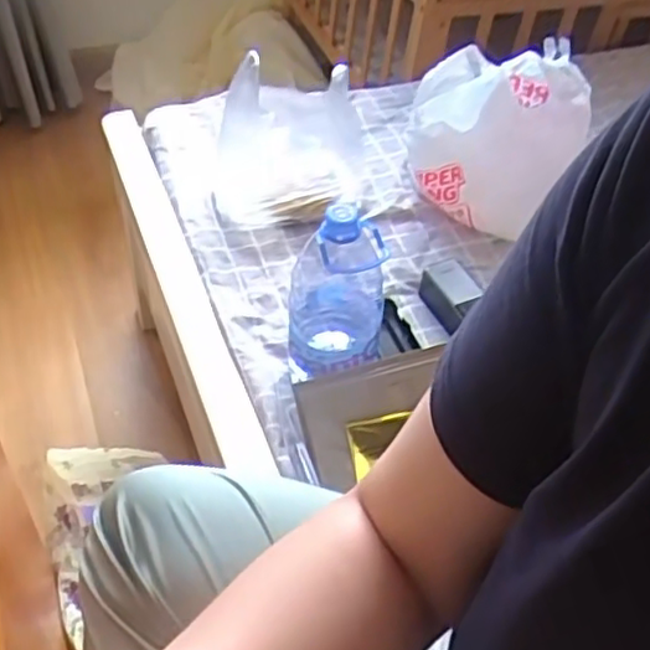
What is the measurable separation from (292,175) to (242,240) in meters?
0.12

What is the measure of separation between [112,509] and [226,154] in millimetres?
588

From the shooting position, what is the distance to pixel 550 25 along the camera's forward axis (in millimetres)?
1381

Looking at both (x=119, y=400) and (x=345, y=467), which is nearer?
(x=345, y=467)

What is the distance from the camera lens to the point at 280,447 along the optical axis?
0.84 meters

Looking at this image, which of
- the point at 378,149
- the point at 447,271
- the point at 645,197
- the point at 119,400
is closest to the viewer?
the point at 645,197

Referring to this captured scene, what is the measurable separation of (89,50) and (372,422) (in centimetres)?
155.2

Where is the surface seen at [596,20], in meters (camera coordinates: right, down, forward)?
(0.488, -0.547, 1.422)

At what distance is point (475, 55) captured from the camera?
0.97 meters

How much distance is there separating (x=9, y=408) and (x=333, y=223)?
2.756 ft

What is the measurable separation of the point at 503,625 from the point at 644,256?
0.15 meters

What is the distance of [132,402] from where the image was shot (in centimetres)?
144.3

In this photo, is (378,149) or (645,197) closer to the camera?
(645,197)

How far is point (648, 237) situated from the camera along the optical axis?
258 mm

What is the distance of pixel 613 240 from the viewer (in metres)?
0.27

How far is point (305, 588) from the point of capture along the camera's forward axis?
0.36 m

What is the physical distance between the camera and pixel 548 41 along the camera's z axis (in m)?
1.03

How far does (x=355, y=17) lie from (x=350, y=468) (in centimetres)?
106.7

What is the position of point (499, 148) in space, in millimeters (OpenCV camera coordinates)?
(232, -236, 1050)

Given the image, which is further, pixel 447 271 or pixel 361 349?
pixel 447 271

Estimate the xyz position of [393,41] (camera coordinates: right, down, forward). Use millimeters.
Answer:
(124, -512, 1424)

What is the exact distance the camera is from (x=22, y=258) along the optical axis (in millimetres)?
1666

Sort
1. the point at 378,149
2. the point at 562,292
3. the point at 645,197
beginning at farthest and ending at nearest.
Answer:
the point at 378,149
the point at 562,292
the point at 645,197
